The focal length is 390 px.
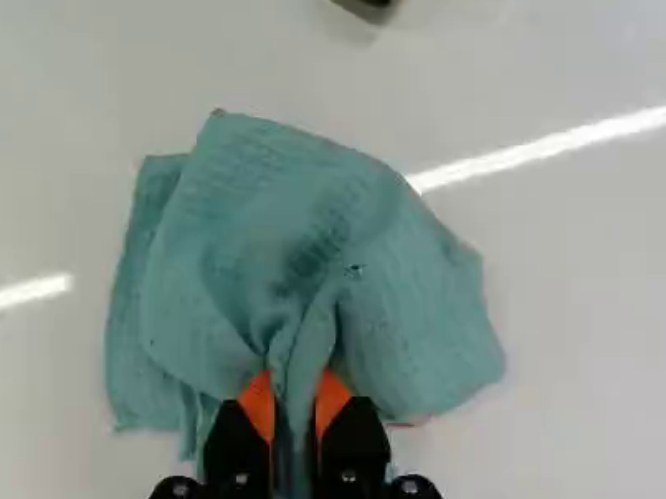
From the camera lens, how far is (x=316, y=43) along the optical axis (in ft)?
0.910

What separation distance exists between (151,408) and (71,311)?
2.94 inches

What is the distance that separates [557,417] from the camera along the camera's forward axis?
215 millimetres

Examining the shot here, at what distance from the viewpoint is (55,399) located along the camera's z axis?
19.0 cm

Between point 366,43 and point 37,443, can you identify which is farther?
point 366,43

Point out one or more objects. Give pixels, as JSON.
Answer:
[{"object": "towel", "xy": [301, 255]}]

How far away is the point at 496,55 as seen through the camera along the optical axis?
0.938ft

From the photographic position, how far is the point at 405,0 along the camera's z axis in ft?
0.962

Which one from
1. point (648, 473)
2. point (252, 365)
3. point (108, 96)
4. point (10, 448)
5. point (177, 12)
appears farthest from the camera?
point (177, 12)

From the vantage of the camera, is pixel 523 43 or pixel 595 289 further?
pixel 523 43

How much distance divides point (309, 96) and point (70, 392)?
0.736 feet

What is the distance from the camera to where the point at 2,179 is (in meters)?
0.227

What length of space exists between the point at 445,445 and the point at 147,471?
16.0cm

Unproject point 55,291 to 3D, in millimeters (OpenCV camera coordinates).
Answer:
(-158, 23, 209)

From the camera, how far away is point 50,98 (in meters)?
0.247

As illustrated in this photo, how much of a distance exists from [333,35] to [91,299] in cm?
22.2

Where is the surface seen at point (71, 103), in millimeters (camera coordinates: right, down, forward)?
(-163, -91, 248)

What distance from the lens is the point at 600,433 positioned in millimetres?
214
